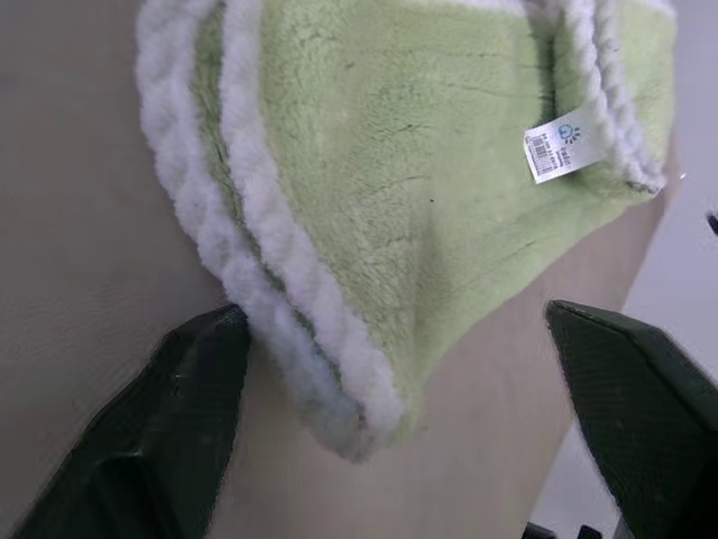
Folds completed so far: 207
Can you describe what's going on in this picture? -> A soft, light green cloth with fluffy white trim lies on a brownish surface, with one end folded over and a small printed label showing. Two dark gripper fingers reach in from the lower left and the right, on either side of a corner of the cloth.
I'd like the distance from the camera to the point at (148, 431). Give it in centimeters. -> 5.8
So how far is the point at (347, 172) from the white tag near (558, 146)? Give it in centimeters. -> 14.1
Who's farther from the camera here, the point at (347, 172) or the point at (47, 34)? -> point at (347, 172)
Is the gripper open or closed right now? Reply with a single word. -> Open
What's the depth of the white tag near (558, 146) in this frame? Give it in centimeters. -> 19.9
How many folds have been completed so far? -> 207 folds
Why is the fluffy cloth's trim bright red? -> The trim on the fluffy cloth is actually white, not red.
